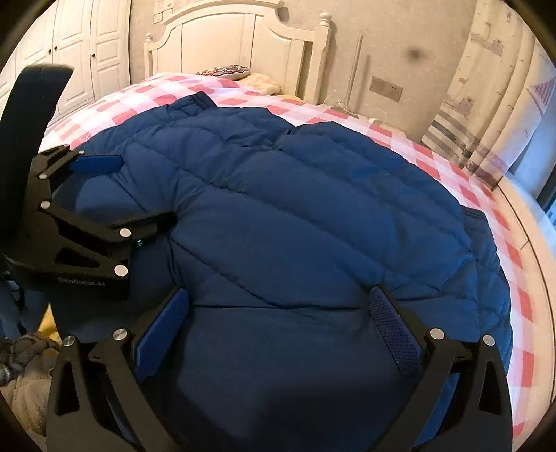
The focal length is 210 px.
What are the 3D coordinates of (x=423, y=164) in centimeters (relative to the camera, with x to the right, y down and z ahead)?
(27.6, -12.5, 33.5)

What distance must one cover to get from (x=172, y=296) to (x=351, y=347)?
9.2 cm

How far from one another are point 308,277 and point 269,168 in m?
0.08

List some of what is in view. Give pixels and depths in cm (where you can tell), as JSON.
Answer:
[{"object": "white headboard", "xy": [243, 38]}, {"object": "patterned pillow", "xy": [226, 71], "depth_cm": 80.3}, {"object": "beige blanket", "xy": [28, 376]}]

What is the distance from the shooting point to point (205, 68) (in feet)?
3.43

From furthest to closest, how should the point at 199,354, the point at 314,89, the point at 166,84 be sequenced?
1. the point at 314,89
2. the point at 166,84
3. the point at 199,354

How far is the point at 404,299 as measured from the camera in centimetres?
11.0

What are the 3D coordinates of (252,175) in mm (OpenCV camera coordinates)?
(-19, -38, 148)

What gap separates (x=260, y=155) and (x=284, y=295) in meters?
0.11

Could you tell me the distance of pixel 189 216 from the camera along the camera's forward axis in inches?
5.54

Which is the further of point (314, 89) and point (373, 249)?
point (314, 89)

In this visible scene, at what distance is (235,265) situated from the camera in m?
0.12

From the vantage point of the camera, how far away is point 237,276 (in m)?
0.12

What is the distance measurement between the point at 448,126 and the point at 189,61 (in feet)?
5.04

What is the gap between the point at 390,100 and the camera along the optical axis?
84.7 centimetres

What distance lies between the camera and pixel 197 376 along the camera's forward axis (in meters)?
0.08

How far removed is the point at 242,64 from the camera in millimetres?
973

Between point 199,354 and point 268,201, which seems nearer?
point 199,354
